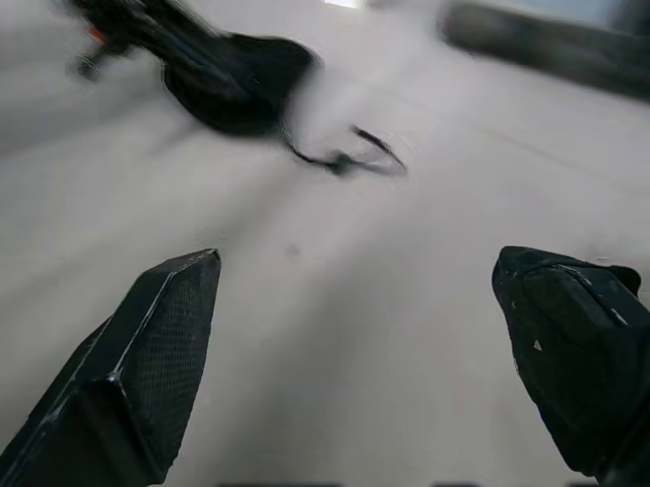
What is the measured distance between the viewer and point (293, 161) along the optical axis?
27.5 centimetres

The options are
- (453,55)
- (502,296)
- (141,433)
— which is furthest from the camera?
(453,55)

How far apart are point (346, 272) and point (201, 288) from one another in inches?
5.10

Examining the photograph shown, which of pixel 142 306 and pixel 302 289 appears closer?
pixel 142 306

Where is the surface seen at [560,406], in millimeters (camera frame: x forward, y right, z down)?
(73, 44, 30)

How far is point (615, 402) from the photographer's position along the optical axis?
0.061 meters

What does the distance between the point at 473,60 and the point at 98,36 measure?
1.129ft

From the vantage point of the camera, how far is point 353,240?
0.229 meters

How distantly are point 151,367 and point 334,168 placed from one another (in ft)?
0.734

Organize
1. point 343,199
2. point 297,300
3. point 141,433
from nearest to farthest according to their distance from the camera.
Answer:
point 141,433 < point 297,300 < point 343,199

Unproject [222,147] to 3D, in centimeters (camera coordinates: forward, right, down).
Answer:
(28.0, -6.9, -6.6)

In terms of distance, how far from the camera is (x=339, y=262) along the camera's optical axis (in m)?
0.217

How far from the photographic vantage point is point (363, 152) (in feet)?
0.944

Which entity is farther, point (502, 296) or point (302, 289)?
point (302, 289)

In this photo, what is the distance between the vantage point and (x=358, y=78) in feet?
1.193

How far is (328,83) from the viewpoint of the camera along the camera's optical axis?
0.352 m

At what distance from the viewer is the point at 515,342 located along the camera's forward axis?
0.089m

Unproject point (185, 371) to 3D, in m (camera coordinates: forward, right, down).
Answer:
(0.077, -0.026, 0.025)

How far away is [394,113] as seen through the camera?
329mm

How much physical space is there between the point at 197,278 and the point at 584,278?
2.95 inches

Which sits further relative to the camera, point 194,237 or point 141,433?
point 194,237
